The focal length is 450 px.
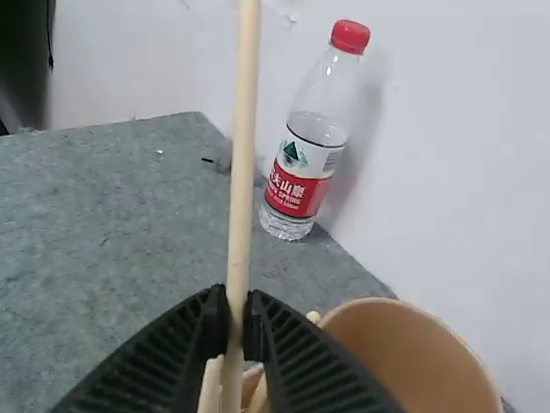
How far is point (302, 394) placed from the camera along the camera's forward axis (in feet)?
0.288

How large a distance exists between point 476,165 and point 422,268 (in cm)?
11.4

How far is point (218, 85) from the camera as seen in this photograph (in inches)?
23.37

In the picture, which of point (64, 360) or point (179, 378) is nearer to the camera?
point (179, 378)

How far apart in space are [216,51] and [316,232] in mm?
266

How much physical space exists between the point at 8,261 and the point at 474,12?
0.430 meters

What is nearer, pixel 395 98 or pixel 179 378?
pixel 179 378

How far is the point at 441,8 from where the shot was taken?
0.373 m

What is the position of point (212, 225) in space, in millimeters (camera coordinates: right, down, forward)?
(-66, 20, 480)

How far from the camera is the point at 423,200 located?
426mm

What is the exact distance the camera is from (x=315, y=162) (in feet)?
1.421

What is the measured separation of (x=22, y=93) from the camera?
1151mm

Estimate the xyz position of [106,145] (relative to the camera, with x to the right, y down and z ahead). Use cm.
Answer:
(-20.1, -7.3, 53.8)

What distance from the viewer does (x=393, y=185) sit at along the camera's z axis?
1.454ft

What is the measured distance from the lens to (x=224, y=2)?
54.8 centimetres

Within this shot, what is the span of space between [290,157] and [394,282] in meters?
0.167
